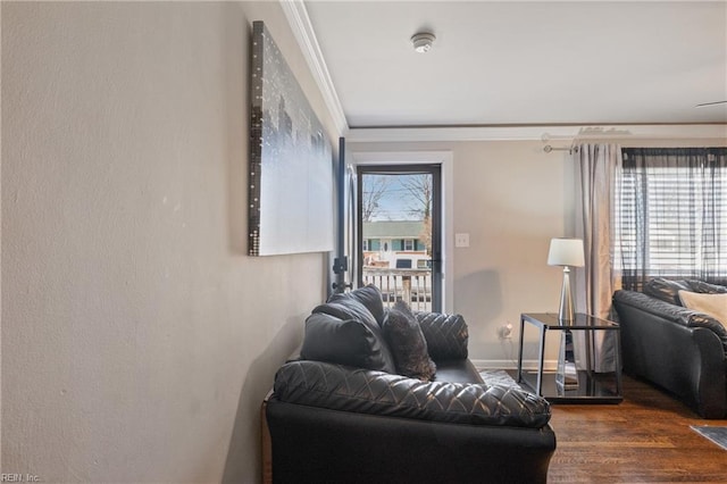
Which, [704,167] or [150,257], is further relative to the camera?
[704,167]

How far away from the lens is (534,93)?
2.93 metres

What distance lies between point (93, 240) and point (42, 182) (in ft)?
0.39

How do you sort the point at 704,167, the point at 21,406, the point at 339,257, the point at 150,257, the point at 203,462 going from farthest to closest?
the point at 704,167 > the point at 339,257 > the point at 203,462 > the point at 150,257 > the point at 21,406

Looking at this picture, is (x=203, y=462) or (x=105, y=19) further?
(x=203, y=462)

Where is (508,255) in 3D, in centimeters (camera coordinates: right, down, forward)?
(144, 13, 372)

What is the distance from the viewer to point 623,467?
2.05 meters

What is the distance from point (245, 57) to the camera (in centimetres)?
125

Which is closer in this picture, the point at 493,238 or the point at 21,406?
the point at 21,406

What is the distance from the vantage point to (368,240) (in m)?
4.03

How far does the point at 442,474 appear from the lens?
1180 millimetres

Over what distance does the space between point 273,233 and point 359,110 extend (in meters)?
2.27

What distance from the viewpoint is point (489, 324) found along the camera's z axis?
3.73 m

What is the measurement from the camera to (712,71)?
8.34 feet

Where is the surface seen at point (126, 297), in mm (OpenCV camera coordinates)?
(-426, 99, 674)

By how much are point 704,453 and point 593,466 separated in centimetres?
71

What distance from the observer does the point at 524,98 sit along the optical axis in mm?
3021

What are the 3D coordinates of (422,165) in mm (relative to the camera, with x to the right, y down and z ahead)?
(616, -807, 3947)

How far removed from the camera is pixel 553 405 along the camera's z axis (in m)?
2.86

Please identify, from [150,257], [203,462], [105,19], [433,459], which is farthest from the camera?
[433,459]

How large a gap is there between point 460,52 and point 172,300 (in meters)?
2.19

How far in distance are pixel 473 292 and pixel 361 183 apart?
1.61 metres

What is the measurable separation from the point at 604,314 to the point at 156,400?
3.91 metres
